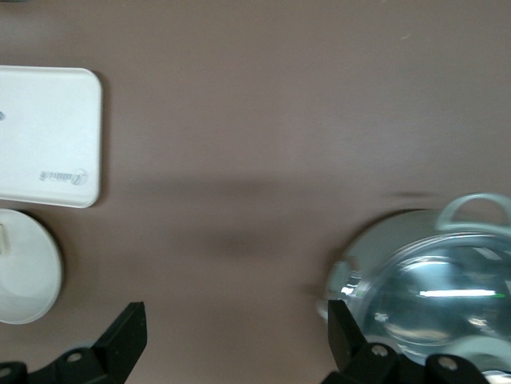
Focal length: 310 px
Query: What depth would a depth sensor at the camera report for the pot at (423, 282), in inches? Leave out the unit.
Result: 15.4
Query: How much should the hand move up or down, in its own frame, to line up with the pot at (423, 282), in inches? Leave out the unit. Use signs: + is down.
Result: 3.1
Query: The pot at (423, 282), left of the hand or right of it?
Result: right
